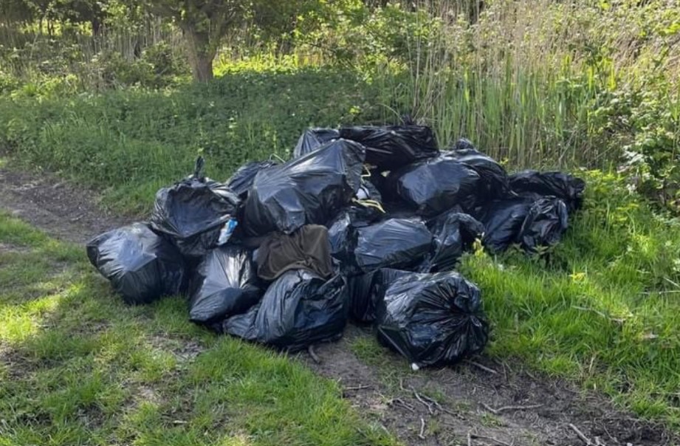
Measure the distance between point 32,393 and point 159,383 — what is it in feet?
1.65

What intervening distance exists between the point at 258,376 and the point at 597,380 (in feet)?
4.73

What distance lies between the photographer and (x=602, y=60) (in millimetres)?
4941

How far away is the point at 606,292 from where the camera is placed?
3.30 meters

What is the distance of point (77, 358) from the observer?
9.75 ft

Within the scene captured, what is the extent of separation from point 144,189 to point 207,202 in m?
1.96

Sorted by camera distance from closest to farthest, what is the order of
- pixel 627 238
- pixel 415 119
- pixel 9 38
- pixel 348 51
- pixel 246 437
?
1. pixel 246 437
2. pixel 627 238
3. pixel 415 119
4. pixel 348 51
5. pixel 9 38

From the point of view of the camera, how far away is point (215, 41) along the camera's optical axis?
777 centimetres

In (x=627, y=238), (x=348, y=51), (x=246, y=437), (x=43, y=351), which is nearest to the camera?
(x=246, y=437)

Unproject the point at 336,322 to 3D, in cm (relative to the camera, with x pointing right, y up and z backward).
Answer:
(-2, -47, -314)

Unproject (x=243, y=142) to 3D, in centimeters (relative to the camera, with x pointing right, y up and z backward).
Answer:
(-84, 69, -579)

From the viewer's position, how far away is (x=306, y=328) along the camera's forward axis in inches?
120

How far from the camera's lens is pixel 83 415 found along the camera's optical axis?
2615mm

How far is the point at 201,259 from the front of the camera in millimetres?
3527

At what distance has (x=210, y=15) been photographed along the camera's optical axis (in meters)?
7.76

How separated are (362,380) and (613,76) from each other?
334 centimetres

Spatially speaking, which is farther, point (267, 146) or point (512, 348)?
point (267, 146)

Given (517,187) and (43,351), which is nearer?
(43,351)

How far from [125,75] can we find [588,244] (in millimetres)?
7067

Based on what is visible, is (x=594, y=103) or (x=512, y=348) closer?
(x=512, y=348)

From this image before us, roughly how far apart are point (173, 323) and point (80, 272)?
99 cm

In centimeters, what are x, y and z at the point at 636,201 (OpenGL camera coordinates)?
(174, 12, -392)

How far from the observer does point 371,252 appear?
3428 mm
